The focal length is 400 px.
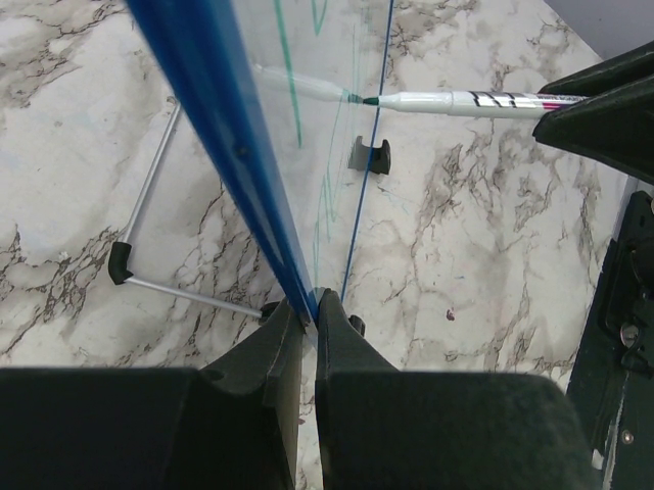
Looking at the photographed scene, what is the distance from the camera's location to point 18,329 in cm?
22.3

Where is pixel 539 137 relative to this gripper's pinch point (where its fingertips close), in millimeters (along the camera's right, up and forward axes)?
(94, 66, 17)

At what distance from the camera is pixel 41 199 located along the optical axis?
0.243 meters

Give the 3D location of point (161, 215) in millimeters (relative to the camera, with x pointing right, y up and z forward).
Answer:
(-113, 23, 268)

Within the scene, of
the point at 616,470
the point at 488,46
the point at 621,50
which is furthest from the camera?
the point at 621,50

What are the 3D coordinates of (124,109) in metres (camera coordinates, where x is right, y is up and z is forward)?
(-0.143, 0.097, 0.275)

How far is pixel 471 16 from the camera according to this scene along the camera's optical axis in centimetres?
44.4

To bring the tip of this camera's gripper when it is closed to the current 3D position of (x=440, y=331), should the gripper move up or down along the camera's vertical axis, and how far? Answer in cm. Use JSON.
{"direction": "down", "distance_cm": 4.8}

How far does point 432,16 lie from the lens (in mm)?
419

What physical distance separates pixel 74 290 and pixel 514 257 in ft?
1.175

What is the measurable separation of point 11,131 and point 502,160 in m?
0.406

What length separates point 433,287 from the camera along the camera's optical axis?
0.335 metres

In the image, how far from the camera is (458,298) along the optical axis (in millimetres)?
342

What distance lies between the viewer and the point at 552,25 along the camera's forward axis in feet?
1.652

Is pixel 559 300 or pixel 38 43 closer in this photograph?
pixel 38 43

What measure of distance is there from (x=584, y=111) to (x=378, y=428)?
17.0cm

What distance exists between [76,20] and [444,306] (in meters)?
0.348

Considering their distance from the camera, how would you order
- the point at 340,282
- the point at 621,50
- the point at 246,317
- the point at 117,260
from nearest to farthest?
the point at 117,260
the point at 246,317
the point at 340,282
the point at 621,50

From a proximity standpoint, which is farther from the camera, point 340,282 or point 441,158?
point 441,158

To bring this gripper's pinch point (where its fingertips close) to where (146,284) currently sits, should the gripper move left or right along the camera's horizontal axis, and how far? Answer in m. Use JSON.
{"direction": "left", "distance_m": 0.110}

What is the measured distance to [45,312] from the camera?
23.0 centimetres

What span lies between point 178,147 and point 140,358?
0.476 ft

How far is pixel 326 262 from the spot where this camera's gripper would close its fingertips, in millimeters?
150

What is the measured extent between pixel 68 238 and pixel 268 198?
23.7 cm

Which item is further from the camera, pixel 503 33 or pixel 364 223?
pixel 503 33

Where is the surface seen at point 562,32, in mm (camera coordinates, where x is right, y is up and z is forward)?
(298, 280, 508)

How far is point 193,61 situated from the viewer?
0.041 meters
